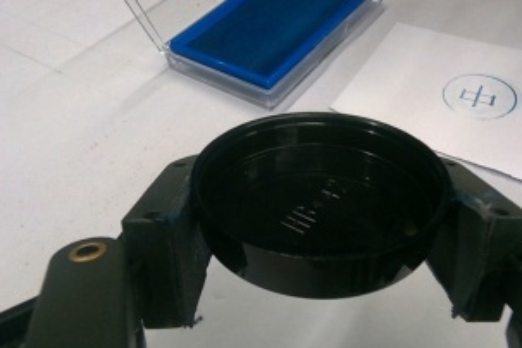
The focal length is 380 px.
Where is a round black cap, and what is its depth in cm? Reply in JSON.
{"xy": [319, 202], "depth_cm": 10.9}
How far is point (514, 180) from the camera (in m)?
0.179
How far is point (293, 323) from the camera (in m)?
0.148
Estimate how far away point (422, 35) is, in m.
0.251
